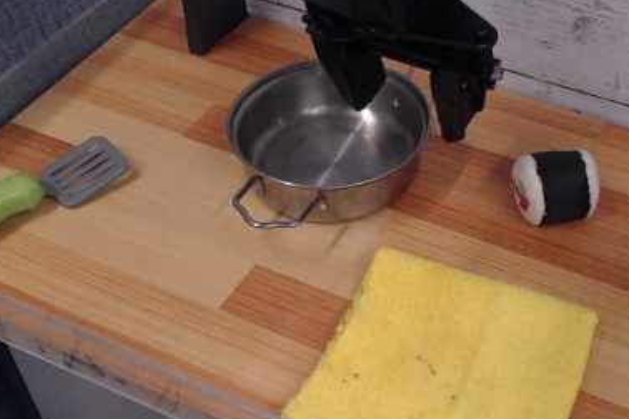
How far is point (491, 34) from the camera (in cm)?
41.9
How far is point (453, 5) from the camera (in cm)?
43.2
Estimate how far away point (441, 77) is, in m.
0.433
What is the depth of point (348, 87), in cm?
48.2
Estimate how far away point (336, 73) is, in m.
0.476
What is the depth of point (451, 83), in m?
0.432
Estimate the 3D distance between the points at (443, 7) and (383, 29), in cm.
2.7
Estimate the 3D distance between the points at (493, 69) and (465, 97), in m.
0.018
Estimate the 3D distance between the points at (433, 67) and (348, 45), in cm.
4.7
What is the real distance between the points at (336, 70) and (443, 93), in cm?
6.1
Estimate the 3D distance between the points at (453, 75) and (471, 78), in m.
0.012
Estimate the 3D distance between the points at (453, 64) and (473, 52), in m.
0.010
